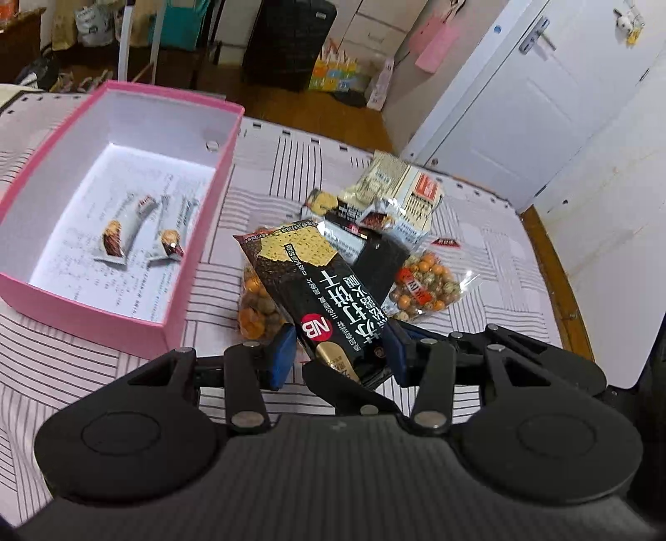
Q: Tell me how far into the scene the white door @ (541,104) sits, measured from the camera.
A: 116.0 cm
Q: Please identify which of the black soda-cracker packet @ (316,286) and the striped bedsheet @ (83,374) is nearest the camera.
A: the black soda-cracker packet
Q: How far away from the viewer does the pink box @ (83,312) sit?
A: 16.1 cm
Q: Where along the depth axis is the surface at (249,336), counting from the camera?
A: 28.8 cm
Q: which one is more distant the surface at (345,254) or the surface at (277,395)
A: the surface at (345,254)
Q: Which is nearer in depth, the surface at (493,250) or the surface at (128,261)?
A: the surface at (128,261)
